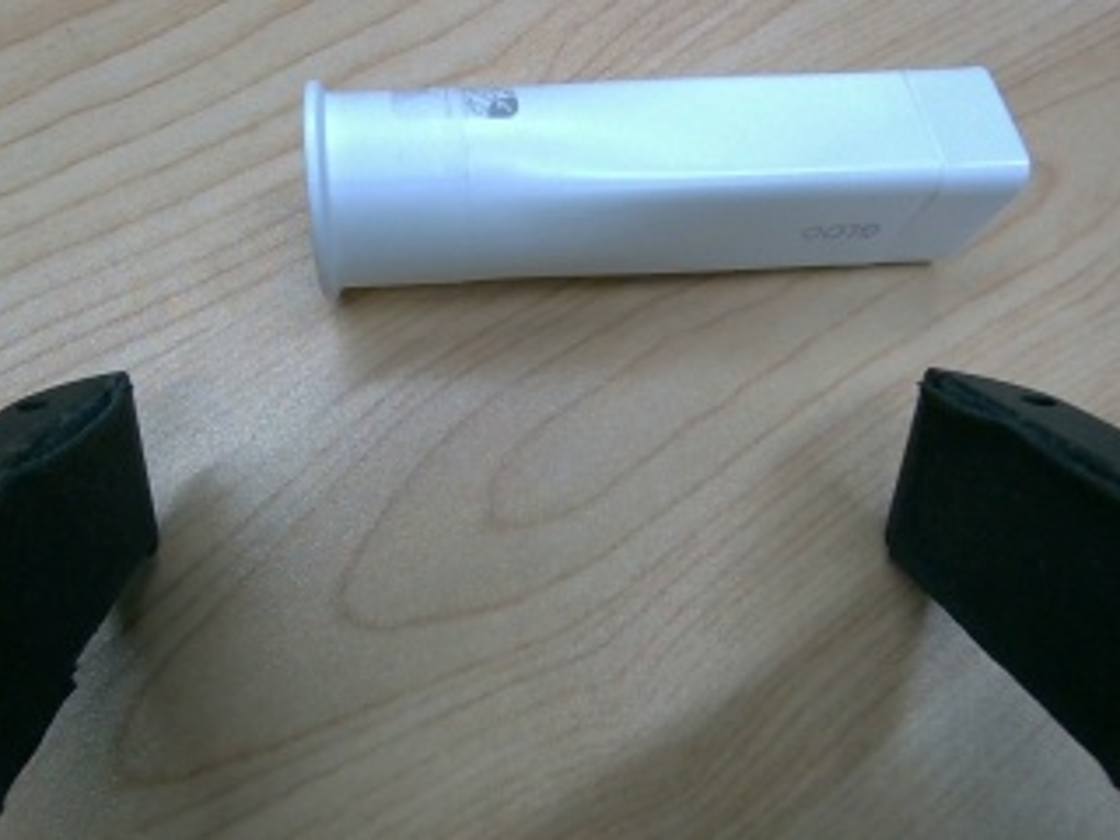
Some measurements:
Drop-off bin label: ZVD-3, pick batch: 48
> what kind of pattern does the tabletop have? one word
Woodgrain
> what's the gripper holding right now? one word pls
Nothing
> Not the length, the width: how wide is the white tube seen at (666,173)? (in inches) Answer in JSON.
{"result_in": 0.9}
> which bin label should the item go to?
It should go to the bin labelled ZVD-3.
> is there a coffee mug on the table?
No, no mug in view.
